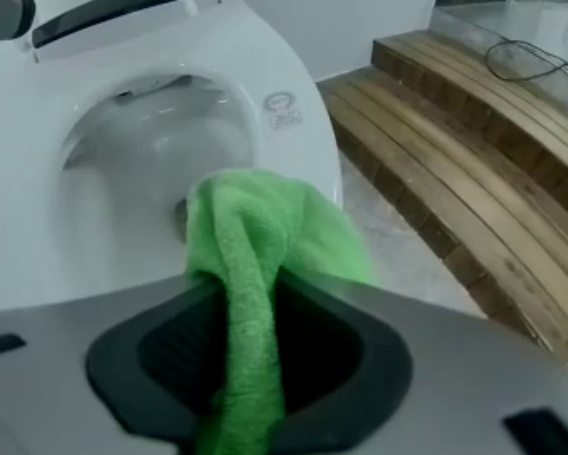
Measured from the camera, the surface at <184, 67> is 26.1 cm away.
Measured from the camera, the green cloth at <264, 242> is 10.6 cm away.
Measured from the camera, the surface at <410, 17> is 72.1 cm away.
Measured from the camera, the surface at <365, 99> is 72.7 cm away.
Measured from the camera, the surface at <168, 311> is 7.6 cm away.
Measured from the camera, the surface at <306, 252> is 11.9 cm away.
The surface at <284, 188> has a depth from the camera of 11.4 cm.
